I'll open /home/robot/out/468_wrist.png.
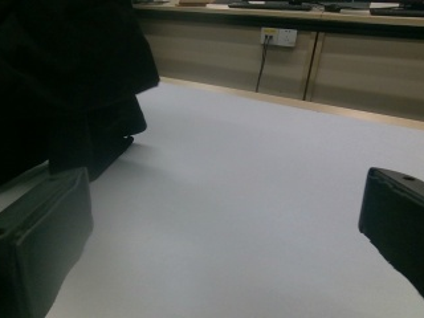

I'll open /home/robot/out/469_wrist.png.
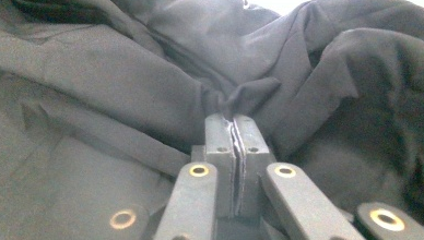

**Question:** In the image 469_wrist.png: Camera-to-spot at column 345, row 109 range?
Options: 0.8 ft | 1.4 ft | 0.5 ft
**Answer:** 0.5 ft

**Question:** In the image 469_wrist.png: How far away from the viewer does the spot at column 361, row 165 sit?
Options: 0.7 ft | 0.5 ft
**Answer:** 0.5 ft

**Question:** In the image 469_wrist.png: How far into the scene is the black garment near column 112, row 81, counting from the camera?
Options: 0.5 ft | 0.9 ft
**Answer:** 0.5 ft

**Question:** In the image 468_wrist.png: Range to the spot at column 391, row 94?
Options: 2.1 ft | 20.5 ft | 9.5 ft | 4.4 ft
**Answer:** 4.4 ft

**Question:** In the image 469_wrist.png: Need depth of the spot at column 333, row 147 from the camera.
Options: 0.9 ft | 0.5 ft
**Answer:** 0.5 ft

